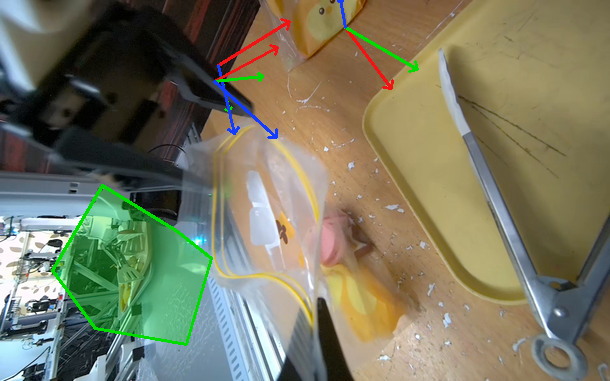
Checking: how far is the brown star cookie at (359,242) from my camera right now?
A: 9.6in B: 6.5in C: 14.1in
A: 9.6in
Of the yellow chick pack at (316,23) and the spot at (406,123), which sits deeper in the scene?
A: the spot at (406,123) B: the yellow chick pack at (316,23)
B: the yellow chick pack at (316,23)
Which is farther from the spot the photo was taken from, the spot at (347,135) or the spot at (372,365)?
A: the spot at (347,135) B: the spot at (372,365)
A: the spot at (347,135)
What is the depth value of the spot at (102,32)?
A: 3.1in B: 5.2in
B: 5.2in
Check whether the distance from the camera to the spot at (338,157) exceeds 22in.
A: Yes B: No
B: No
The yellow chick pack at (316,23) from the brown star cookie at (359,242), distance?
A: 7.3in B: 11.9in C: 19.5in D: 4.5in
B: 11.9in
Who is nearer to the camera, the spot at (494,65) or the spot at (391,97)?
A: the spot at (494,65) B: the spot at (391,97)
A: the spot at (494,65)
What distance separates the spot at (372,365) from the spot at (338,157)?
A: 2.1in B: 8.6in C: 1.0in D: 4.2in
B: 8.6in
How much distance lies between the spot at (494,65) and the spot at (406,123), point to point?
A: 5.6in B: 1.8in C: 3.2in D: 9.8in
C: 3.2in
